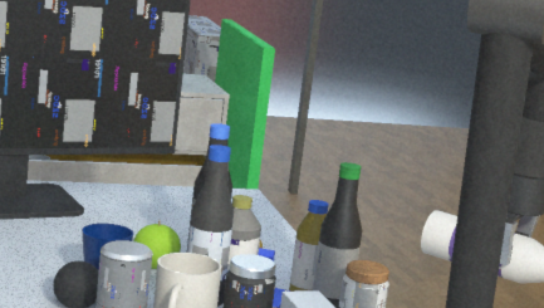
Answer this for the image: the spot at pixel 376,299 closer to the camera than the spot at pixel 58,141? Yes.
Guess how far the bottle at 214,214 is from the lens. 1.57 m.
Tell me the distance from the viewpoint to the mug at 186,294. 1.47 m.
